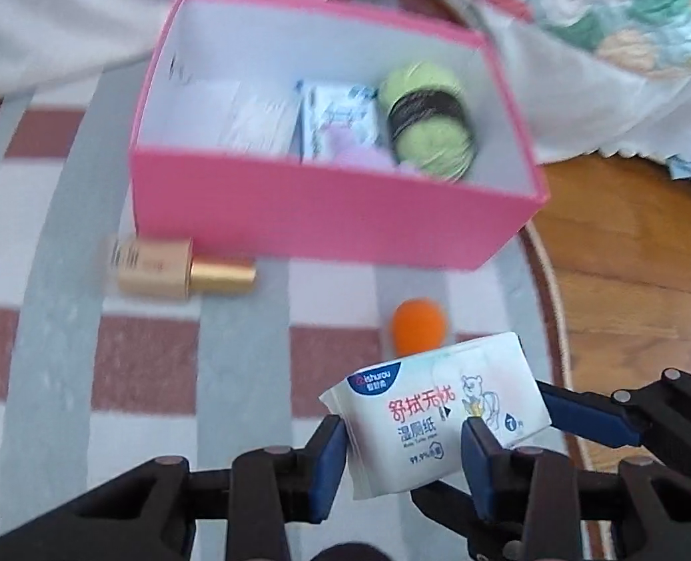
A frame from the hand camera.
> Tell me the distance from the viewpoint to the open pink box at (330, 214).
33.6 centimetres
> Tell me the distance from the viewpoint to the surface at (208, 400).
31.2 centimetres
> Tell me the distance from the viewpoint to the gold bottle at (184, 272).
31.9 centimetres
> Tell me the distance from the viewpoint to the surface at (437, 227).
35.9 centimetres
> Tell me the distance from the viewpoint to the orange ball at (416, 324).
34.9 centimetres
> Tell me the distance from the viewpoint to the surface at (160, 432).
29.2 centimetres
